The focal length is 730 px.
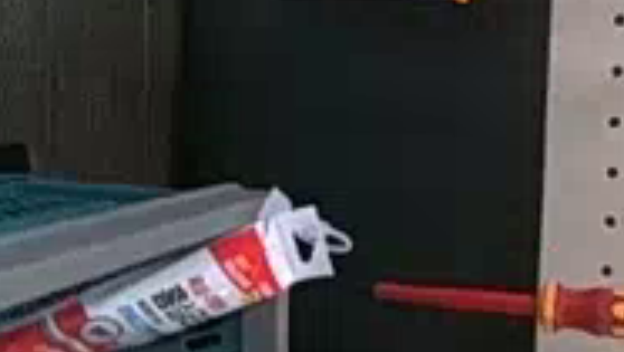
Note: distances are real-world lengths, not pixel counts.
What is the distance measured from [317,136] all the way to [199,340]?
15.9cm

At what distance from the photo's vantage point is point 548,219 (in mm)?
414

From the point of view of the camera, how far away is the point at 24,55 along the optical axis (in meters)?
0.445

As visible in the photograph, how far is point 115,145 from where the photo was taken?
0.499 meters

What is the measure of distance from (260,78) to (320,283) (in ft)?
0.463

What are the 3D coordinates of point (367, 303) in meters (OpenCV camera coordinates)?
(0.038, 0.083, 0.482)

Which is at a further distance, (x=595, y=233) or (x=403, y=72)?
(x=403, y=72)

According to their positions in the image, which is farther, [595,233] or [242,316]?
[595,233]

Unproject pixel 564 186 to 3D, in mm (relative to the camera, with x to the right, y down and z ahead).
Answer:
(147, 7, 408)

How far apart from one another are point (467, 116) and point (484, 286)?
0.108 meters

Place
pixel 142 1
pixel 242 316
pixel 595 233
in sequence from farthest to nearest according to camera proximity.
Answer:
pixel 142 1, pixel 595 233, pixel 242 316

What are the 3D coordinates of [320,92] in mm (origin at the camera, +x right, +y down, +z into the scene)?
(7, -55, 482)

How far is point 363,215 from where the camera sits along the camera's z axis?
1.567 feet

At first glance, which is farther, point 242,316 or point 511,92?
point 511,92

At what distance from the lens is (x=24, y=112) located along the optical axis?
0.449m

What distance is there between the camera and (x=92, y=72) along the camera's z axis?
0.479 m

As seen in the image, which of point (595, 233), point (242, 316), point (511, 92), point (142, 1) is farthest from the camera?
point (142, 1)

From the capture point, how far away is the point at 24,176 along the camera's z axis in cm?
43.7

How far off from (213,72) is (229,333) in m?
0.204

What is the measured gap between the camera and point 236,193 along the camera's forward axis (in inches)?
13.14

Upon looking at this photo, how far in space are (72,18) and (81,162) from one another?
0.286 feet

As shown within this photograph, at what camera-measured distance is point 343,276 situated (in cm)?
48.7

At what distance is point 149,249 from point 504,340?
26.7 cm
